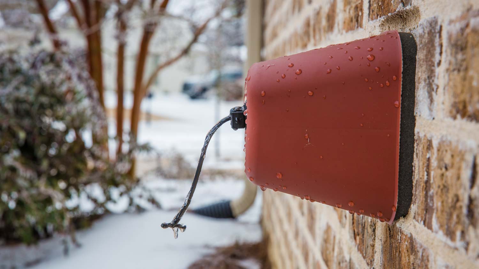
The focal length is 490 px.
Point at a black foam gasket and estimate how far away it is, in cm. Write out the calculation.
Location: (407, 124)
Edges: (403, 216), (410, 34)
Apparent size = √((410 − 403)² + (216 − 34)²) = 182 px
Actual size ≈ 13.8 cm
Depth = focal length × actual size / apparent size = 490 × 13.8 / 182 = 37.2 cm
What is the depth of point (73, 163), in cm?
146.6
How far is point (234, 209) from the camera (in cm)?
152.1
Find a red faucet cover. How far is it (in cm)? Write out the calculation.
Location: (334, 125)
Edges: (293, 55), (390, 222)
Apparent size = √((390 − 293)² + (222 − 55)²) = 193 px
Actual size ≈ 15.0 cm
Depth = focal length × actual size / apparent size = 490 × 15.0 / 193 = 38.1 cm
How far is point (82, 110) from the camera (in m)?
1.498
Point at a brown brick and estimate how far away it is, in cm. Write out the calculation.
Location: (443, 188)
Edges: (438, 143), (452, 242)
Apparent size = √((452 − 438)² + (242 − 143)²) = 100 px
Actual size ≈ 6.8 cm
Depth = focal length × actual size / apparent size = 490 × 6.8 / 100 = 33.3 cm
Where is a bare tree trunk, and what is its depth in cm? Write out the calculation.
Location: (120, 82)
Edges: (117, 155), (121, 14)
Apparent size = √((121 − 117)² + (155 − 14)²) = 141 px
Actual size ≈ 72.8 cm
Depth = focal length × actual size / apparent size = 490 × 72.8 / 141 = 253.0 cm
